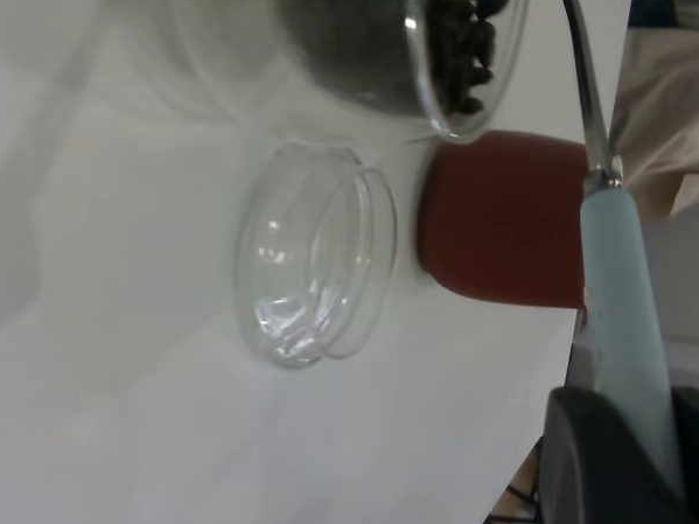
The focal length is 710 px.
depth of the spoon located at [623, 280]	121 mm
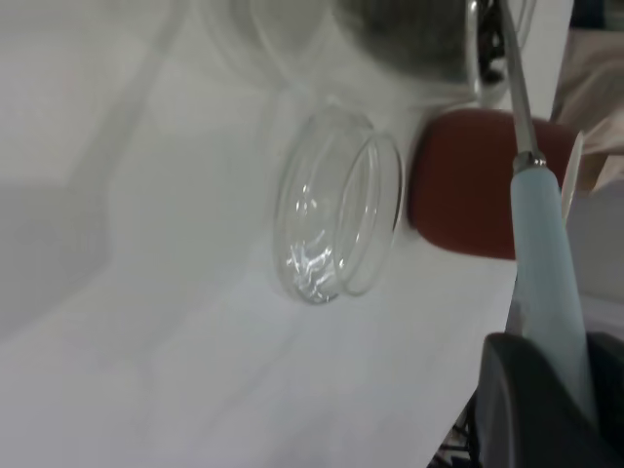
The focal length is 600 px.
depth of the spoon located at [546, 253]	120 mm
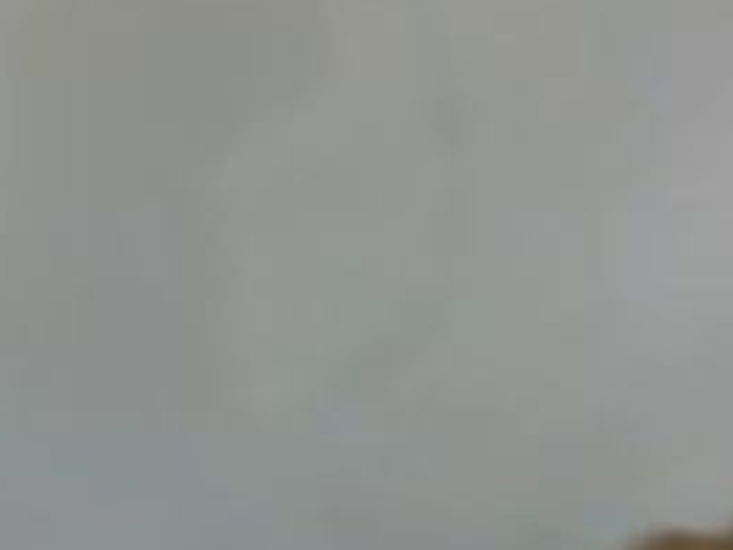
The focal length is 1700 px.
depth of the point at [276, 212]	399 mm
